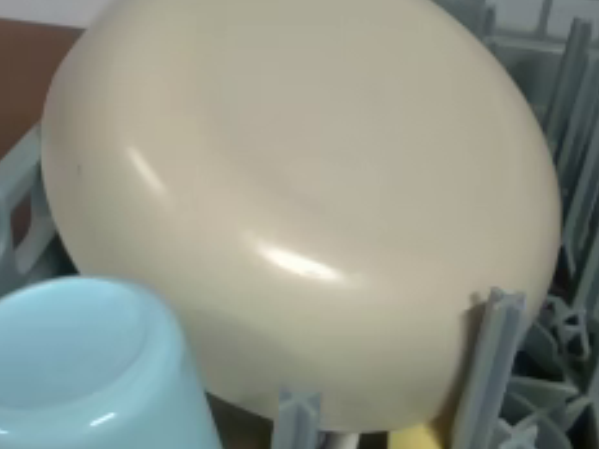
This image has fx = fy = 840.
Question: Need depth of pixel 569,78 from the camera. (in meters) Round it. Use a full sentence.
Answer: The estimated depth of pixel 569,78 from the camera is 0.49 m.

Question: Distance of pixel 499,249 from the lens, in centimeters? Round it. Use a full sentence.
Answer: Pixel 499,249 is at a depth of 28 cm.

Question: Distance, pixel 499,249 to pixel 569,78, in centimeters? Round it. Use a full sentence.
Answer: The 3D distance between pixel 499,249 and pixel 569,78 comes to 25 cm.

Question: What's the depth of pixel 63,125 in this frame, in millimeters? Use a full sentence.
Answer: Along the camera's viewing axis, pixel 63,125 is 269 mm out.

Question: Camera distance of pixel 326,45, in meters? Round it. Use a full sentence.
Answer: Pixel 326,45 lies at roughly 0.30 m from the camera.

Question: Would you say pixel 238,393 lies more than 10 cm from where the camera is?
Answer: yes

